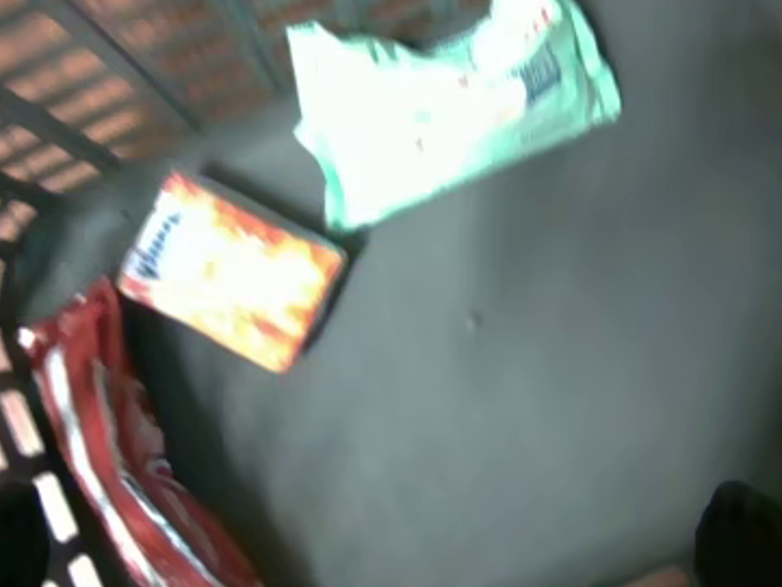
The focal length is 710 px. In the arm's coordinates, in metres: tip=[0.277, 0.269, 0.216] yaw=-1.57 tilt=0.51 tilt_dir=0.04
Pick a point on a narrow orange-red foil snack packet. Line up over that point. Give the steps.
Narrow orange-red foil snack packet: at (224, 269)
Going straight down, the gripper lands at: (373, 377)
Offset right in the image ≈ -0.058 m
Offset up in the image ≈ 0.043 m
Image right, in the arm's axes = (cos(yaw), sin(yaw)) = (cos(-1.57), sin(-1.57)) = (0.001, -1.000)
Image up, in the arm's axes = (-sin(yaw), cos(yaw)) = (1.000, 0.001)
Move = offset right × image right + offset up × image up = -0.058 × (0.001, -1.000) + 0.043 × (1.000, 0.001) = (0.043, 0.058) m
Goal = tip + move = (0.277, 0.269) + (0.043, 0.058) = (0.320, 0.327) m
Distance to move = √(0.043² + 0.058²) = 0.072 m
Lined up already (within 0.02 m)? 0.072 ≥ 0.02, so no
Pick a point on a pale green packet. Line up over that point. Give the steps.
Pale green packet: at (416, 118)
Going straight down, the gripper lands at: (373, 377)
Offset right in the image ≈ 0.015 m
Offset up in the image ≈ 0.098 m
Image right, in the arm's axes = (cos(yaw), sin(yaw)) = (cos(-1.57), sin(-1.57)) = (0.001, -1.000)
Image up, in the arm's axes = (-sin(yaw), cos(yaw)) = (1.000, 0.001)
Move = offset right × image right + offset up × image up = 0.015 × (0.001, -1.000) + 0.098 × (1.000, 0.001) = (0.098, -0.015) m
Goal = tip + move = (0.277, 0.269) + (0.098, -0.015) = (0.375, 0.254) m
Distance to move = √(0.098² + (-0.015)²) = 0.099 m
Lined up already (within 0.02 m)? 0.099 ≥ 0.02, so no
